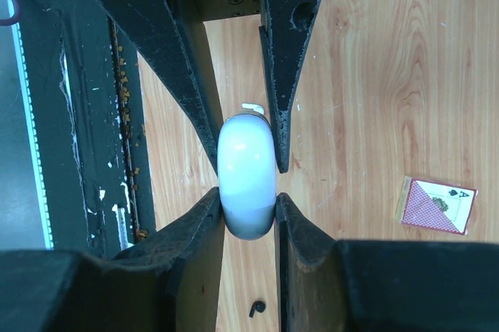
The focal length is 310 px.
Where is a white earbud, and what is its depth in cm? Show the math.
Position in the image: (246, 157)
Edges: (218, 172), (276, 172)
Apparent span = 276 - 218 = 58 px
True span: about 2.3 cm
Depth = focal length * true span / apparent span = 310 * 2.3 / 58 = 12.3 cm
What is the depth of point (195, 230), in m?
0.095
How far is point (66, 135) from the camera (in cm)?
42.2
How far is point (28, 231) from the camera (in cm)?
44.0
